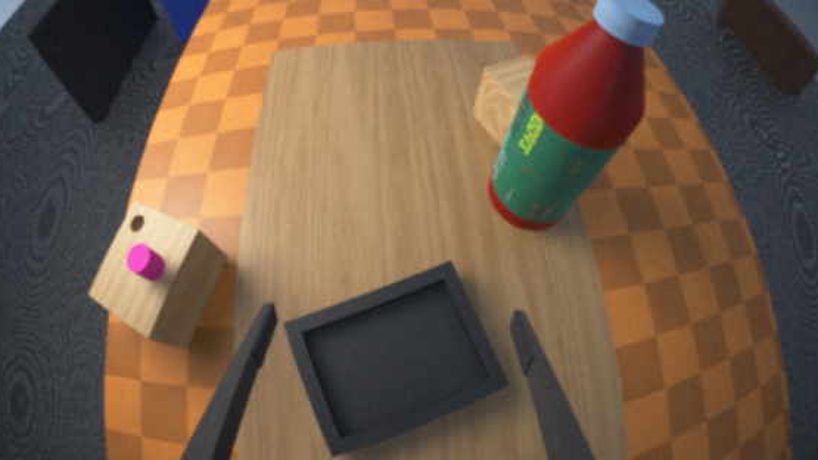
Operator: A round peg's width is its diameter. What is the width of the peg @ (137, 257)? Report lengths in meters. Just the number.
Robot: 0.02
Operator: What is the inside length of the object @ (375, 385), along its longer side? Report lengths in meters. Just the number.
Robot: 0.09
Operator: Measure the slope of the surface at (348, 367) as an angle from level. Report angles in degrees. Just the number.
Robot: 0
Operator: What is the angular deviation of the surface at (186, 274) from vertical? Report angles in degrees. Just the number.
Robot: 1
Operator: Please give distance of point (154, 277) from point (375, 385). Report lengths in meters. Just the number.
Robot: 0.14
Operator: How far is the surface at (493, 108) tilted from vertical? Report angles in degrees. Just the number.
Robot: 0
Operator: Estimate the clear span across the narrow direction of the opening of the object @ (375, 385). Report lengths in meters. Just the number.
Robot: 0.07
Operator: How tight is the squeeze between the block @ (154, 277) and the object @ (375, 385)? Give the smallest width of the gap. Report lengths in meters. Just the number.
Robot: 0.06
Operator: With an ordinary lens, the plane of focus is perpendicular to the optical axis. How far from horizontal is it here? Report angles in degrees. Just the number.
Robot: 24
